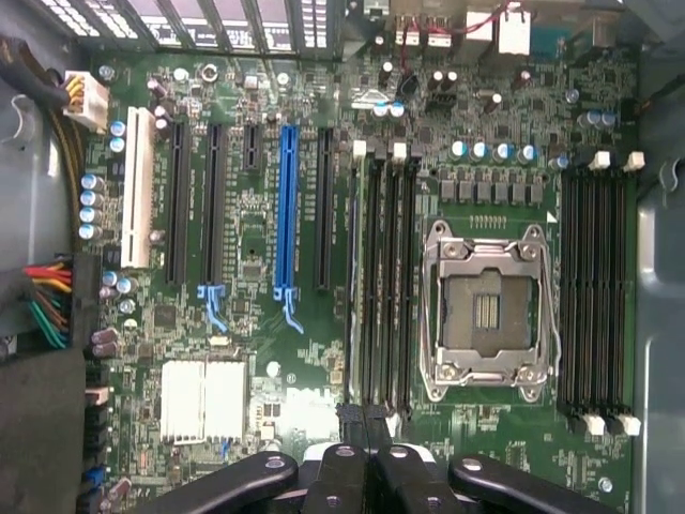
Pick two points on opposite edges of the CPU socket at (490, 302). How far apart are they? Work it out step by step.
Actual size ~ 8.3 cm
Edges: (489, 385), (491, 239)
Size in the image = sqrt((491 - 489)**2 + (385 - 239)**2) = 146 px
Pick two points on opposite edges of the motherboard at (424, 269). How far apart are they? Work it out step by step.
Actual size ~ 30.7 cm
Edges: (102, 266), (633, 271)
Size in the image = sqrt((633 - 102)**2 + (271 - 266)**2) = 531 px
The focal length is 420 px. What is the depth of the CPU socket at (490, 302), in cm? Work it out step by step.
Distance = focal length * actual size / size in the image = 420 * 8.3 / 146 = 23.9 cm
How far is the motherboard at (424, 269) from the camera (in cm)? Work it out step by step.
Distance = focal length * actual size / size in the image = 420 * 30.7 / 531 = 24.3 cm
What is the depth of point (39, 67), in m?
0.20
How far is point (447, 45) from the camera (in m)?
0.23
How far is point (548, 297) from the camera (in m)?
0.24
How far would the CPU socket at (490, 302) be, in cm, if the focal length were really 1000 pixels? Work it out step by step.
Distance = focal length * actual size / size in the image = 1000 * 8.3 / 146 = 56.8 cm
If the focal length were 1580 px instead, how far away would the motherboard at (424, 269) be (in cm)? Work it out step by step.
Distance = focal length * actual size / size in the image = 1580 * 30.7 / 531 = 91.3 cm
